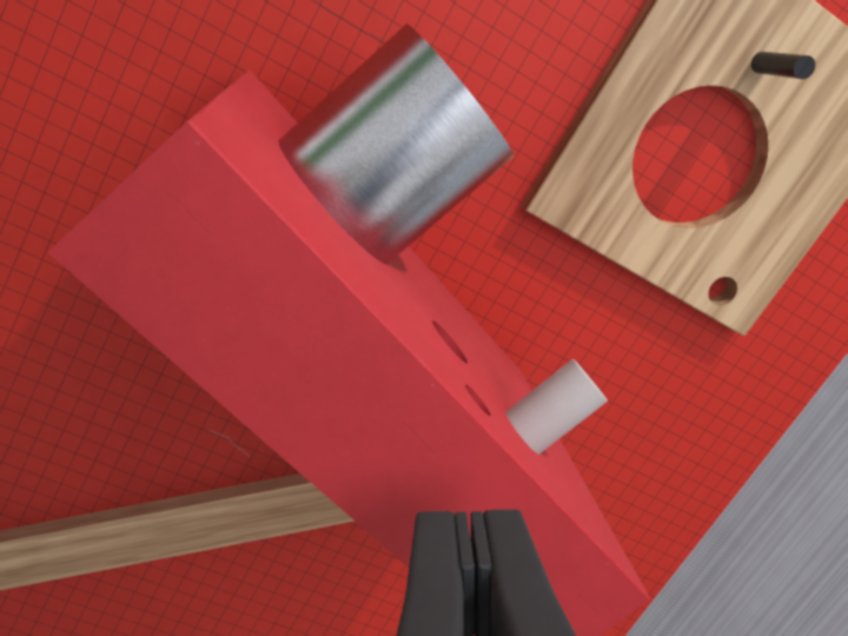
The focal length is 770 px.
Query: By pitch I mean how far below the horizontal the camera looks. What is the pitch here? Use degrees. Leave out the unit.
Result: 67
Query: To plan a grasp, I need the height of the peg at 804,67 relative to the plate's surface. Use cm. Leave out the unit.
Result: 2.7
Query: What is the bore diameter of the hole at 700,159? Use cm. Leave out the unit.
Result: 5.4
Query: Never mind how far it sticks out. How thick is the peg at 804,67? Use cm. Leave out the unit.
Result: 0.8
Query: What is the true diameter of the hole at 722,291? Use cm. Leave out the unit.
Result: 1.3
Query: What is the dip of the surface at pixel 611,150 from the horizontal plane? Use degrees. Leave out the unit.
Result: 0
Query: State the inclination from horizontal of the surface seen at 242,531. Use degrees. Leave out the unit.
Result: 0
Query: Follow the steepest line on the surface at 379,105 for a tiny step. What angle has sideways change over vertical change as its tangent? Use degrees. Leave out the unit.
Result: 52
